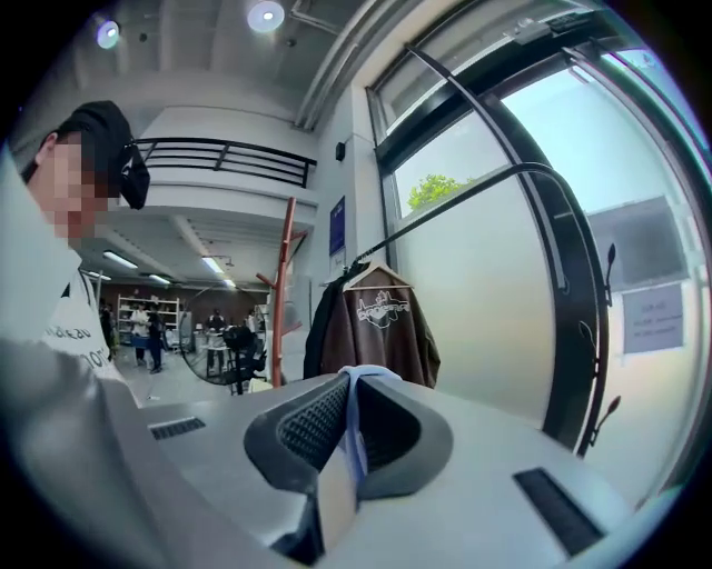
Check whether the distance from the camera to pixel (467, 311) exceeds 100 centimeters.
Nope

I'd like to know the distance between pixel (480, 217) and pixel (306, 315). Round it. Tell me briefly.
Straight line: 186 centimeters.

Need depth of pixel (480, 217) from the camera. Round it. Tell me briefly.
Looks like 72 centimeters.

From the camera's point of view, is pixel (243, 340) more than 58 centimeters away?
Yep

